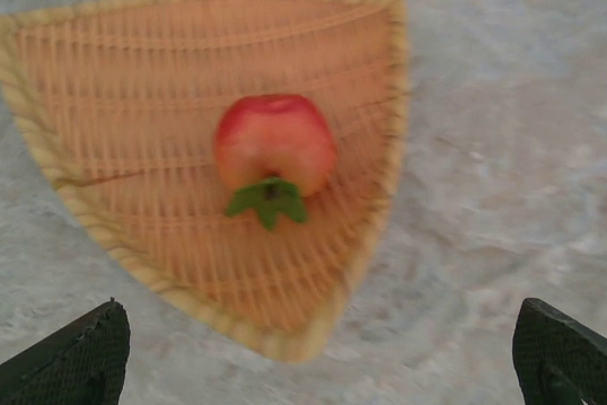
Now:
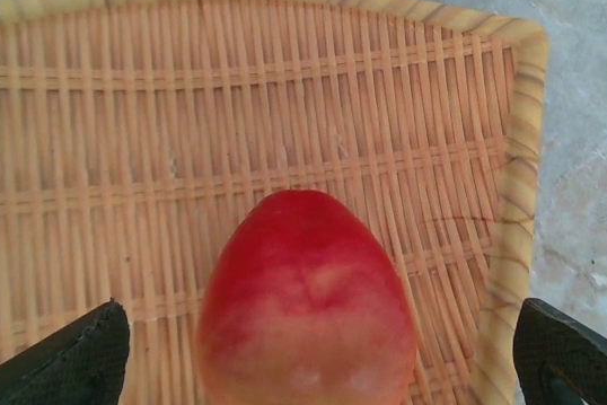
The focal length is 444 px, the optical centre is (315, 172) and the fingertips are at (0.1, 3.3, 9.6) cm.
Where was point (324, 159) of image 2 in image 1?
[283, 84]
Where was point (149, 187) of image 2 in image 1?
[181, 101]
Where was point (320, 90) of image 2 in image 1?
[278, 46]
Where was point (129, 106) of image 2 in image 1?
[167, 58]
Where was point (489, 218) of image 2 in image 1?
[380, 101]
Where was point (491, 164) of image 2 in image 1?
[380, 73]
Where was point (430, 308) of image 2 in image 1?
[350, 152]
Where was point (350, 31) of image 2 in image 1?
[293, 11]
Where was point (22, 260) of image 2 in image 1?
[112, 133]
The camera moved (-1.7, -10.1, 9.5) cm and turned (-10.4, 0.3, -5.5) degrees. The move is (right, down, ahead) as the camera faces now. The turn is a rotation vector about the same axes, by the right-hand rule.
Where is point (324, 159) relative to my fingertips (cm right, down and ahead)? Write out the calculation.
In image 1: (283, 84)
Lens distortion: small
Without the rotation = (283, 84) rotated by (10.4, -0.3, 5.5) degrees = (292, -7)
Parallax in y = -7 - 159 = -166 px
Pixels from centre = -7 - 172 = -179 px
Depth = (focal length * move down - pixels from centre * move ahead) / parallax = (444 * (-10.1) - (-179) * 9.5) / (-166) = (-4484.4 - (-1700.5)) / (-166) = -2783.9 / (-166) = 16.8 cm
Right of the camera = (x - centre x) * depth / focal length = (324 - 315) * 16.8 / 444 = 0.3 cm
Down from the camera = (y - centre y) * depth / focal length = (159 - 172) * 16.8 / 444 = -0.5 cm
From the fingertips = (right, down, depth) - fingertips = (0.3, -0.5, 16.8) - (0.1, 3.3, 9.6) = (0.2, -3.8, 7.2) cm
Between the fingers? no
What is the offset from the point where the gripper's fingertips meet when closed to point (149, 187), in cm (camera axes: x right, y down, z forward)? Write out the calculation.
In image 1: (181, 101)
Lens distortion: small
Without the rotation = (181, 101) rotated by (10.4, -0.3, 5.5) degrees = (183, 1)
Parallax in y = 1 - 187 = -186 px
Pixels from centre = 1 - 172 = -171 px
Depth = (focal length * move down - pixels from centre * move ahead) / parallax = (444 * (-10.1) - (-171) * 9.5) / (-186) = (-4484.4 - (-1624.5)) / (-186) = -2859.9 / (-186) = 15.4 cm
Right of the camera = (x - centre x) * depth / focal length = (149 - 315) * 15.4 / 444 = -5.8 cm
Down from the camera = (y - centre y) * depth / focal length = (187 - 172) * 15.4 / 444 = 0.5 cm
From the fingertips = (right, down, depth) - fingertips = (-5.8, 0.5, 15.4) - (0.1, 3.3, 9.6) = (-5.9, -2.8, 5.8) cm
Between the fingers? no
